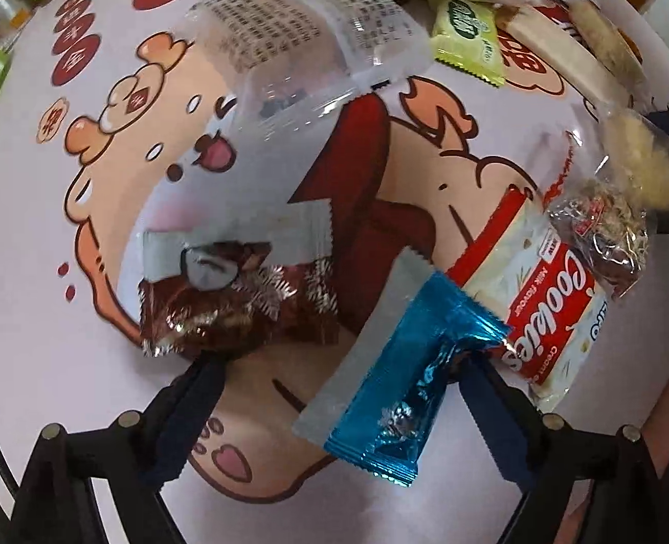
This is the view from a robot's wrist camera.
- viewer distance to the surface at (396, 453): 8.8 centimeters.
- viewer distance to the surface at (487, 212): 12.9 centimeters.
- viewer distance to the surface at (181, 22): 14.5 centimeters.
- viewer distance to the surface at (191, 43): 14.2 centimeters.
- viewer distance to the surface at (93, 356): 11.6 centimeters.
